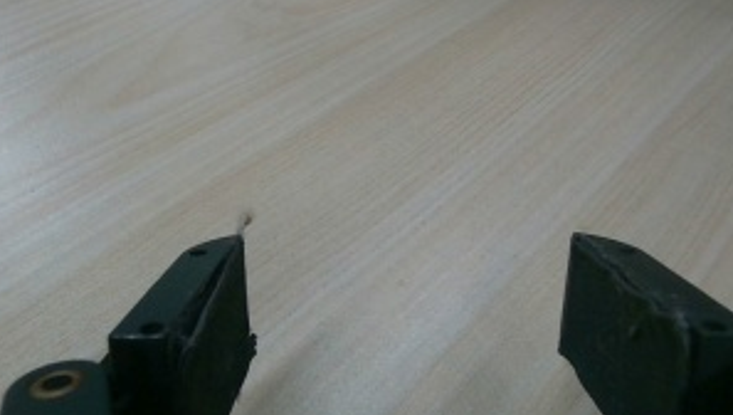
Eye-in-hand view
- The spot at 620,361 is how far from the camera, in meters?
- 0.080 meters.
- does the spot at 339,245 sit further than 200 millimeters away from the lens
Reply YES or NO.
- NO.
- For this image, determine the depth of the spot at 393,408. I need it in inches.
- 4.5 inches.
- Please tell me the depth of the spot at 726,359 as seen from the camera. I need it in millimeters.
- 64 millimeters.
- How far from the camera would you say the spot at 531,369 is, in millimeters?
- 121 millimeters.
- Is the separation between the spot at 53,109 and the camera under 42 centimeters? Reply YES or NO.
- YES.
